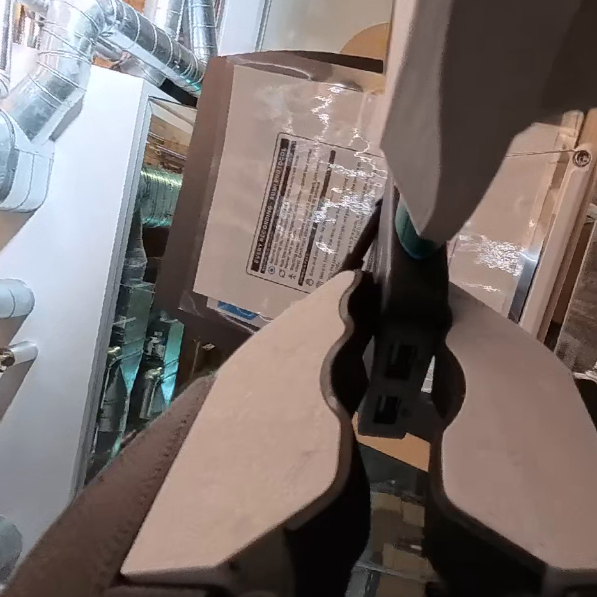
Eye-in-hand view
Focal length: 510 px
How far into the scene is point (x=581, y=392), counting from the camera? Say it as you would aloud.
Eight centimetres.
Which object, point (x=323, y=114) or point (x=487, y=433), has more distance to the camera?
Point (x=323, y=114).
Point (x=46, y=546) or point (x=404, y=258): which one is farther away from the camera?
Point (x=404, y=258).
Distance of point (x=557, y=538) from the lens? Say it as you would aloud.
Six centimetres.
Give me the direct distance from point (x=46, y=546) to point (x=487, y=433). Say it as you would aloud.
Six centimetres.
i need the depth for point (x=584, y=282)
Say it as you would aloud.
Two hundred forty-three centimetres.
